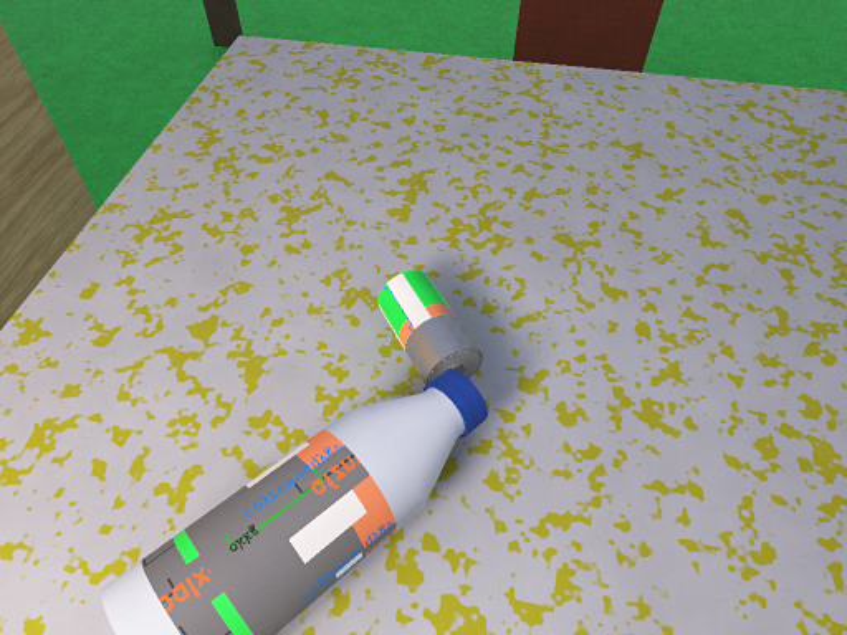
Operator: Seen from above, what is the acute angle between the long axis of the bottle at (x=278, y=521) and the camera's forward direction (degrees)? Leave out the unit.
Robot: 47
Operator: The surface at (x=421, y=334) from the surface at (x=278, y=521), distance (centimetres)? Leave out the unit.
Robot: 12.0
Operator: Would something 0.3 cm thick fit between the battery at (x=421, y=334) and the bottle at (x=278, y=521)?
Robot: yes
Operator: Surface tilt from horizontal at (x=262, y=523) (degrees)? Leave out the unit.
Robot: 2
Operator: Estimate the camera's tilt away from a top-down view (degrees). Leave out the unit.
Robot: 40
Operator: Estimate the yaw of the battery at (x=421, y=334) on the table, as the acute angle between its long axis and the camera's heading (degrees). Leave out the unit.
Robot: 27
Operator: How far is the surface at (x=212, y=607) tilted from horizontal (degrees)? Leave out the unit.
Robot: 30
